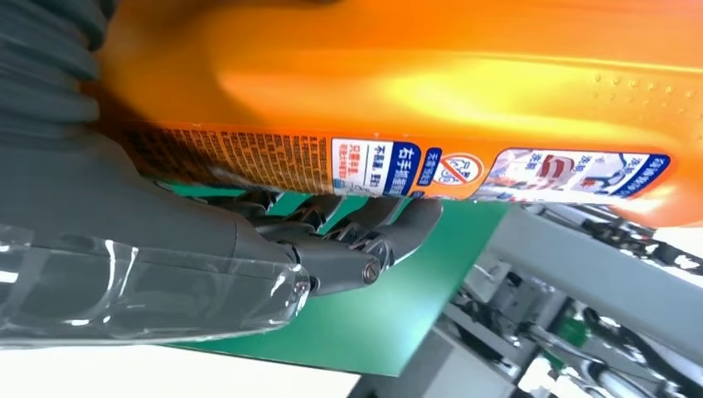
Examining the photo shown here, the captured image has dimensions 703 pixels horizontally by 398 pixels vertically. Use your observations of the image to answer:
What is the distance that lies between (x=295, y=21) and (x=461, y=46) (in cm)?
3.7

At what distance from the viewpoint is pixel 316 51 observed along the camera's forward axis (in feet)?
0.26

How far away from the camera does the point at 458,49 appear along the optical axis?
77 mm

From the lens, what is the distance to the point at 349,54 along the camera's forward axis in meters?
0.08

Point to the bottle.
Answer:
(399, 92)

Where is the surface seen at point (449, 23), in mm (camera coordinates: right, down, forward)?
(22, -39, 77)

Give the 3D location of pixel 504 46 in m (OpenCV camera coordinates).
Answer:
(0.033, -0.034, 0.075)

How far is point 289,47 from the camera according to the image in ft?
0.26

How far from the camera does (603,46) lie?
0.243 ft

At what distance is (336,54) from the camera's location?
7.9 centimetres

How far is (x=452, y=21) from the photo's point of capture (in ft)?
0.25

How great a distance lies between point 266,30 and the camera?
0.08 metres

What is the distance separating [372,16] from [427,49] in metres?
0.01
